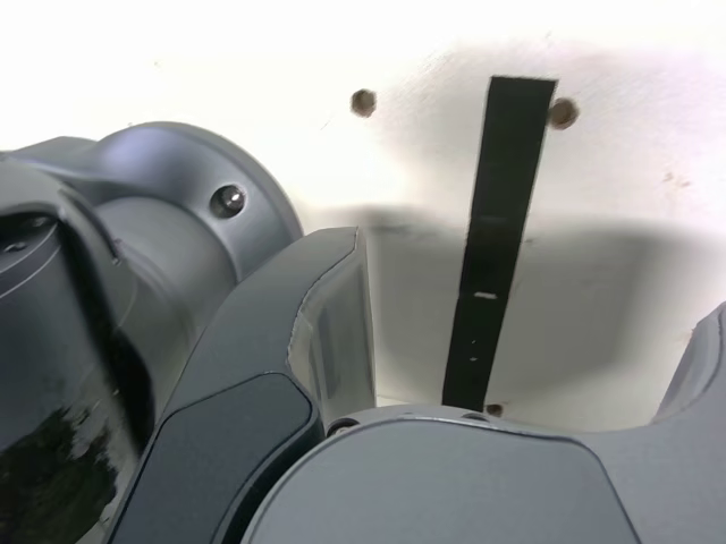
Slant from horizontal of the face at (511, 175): 0°
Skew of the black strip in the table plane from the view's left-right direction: 89°
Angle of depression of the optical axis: 56°
